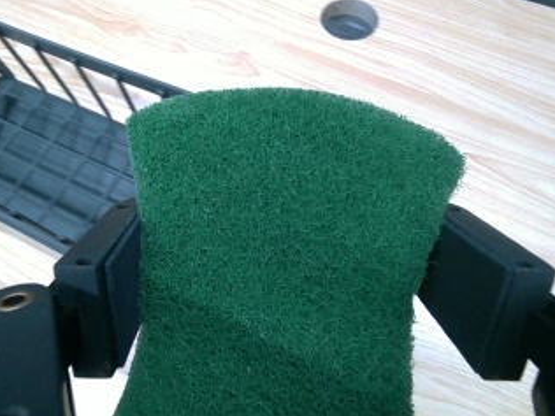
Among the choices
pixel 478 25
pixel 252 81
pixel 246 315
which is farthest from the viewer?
pixel 478 25

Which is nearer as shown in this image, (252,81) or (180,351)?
(180,351)

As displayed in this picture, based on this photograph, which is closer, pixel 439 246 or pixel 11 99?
pixel 439 246

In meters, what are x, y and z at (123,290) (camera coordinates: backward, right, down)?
(-0.071, -0.029, 0.016)

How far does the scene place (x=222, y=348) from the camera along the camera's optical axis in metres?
0.074

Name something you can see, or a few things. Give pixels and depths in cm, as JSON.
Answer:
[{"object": "basket", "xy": [13, 146], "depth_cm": 25.5}]

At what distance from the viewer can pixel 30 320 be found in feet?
0.186

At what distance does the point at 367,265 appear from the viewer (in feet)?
0.250

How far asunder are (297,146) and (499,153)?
269mm

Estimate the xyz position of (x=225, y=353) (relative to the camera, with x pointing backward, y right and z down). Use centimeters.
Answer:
(-7.4, -1.0, 2.9)

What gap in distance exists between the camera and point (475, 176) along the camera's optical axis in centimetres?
28.2

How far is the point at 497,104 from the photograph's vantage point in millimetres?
307

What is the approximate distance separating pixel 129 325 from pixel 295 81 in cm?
27.2

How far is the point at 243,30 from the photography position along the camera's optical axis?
33.2 centimetres

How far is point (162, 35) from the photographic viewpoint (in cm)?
32.9

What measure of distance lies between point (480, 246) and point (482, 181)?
0.233 metres

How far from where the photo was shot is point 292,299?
75 millimetres

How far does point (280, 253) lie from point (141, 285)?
0.030 m
